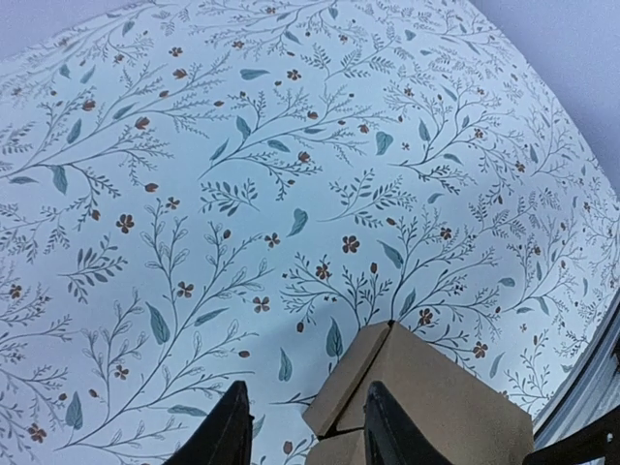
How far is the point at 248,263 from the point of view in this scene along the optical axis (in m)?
0.266

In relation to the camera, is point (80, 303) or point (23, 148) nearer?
point (80, 303)

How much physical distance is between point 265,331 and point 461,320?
18.5 centimetres

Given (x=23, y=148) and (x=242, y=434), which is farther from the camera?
(x=23, y=148)

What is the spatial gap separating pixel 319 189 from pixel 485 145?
239 mm

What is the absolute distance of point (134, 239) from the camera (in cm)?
25.2

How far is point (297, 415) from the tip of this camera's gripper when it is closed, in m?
0.169

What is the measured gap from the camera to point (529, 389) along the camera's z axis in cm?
27.4

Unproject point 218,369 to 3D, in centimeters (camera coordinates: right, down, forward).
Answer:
(-6.9, 11.0, 23.3)

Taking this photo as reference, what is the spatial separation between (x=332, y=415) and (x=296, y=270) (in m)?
0.121

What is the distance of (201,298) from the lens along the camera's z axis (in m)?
0.249

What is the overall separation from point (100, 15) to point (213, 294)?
41.6 centimetres

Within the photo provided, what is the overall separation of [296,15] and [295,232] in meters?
0.311

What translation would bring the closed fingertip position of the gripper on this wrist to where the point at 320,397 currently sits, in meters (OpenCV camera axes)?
(0.009, 0.076, 0.134)

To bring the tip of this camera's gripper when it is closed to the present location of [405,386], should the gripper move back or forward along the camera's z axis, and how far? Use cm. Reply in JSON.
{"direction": "forward", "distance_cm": 9.3}

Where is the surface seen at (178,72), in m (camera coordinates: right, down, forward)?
(-0.141, -0.170, 0.317)

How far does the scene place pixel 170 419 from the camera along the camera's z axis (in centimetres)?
21.1

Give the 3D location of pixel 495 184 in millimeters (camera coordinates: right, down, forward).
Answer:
(227, -51, 353)

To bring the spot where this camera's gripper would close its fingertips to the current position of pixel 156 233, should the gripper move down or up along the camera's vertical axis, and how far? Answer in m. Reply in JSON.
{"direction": "up", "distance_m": 0.047}

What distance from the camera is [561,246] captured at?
13.72 inches

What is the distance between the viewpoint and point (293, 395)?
237 millimetres

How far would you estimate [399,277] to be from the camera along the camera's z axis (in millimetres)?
288

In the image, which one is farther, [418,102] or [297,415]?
[418,102]

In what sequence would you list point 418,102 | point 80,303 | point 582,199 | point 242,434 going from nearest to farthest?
point 242,434
point 80,303
point 418,102
point 582,199

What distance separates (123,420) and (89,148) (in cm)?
24.8

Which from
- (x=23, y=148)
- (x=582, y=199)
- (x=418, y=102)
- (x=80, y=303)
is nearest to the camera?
(x=80, y=303)

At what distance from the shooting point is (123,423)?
201mm
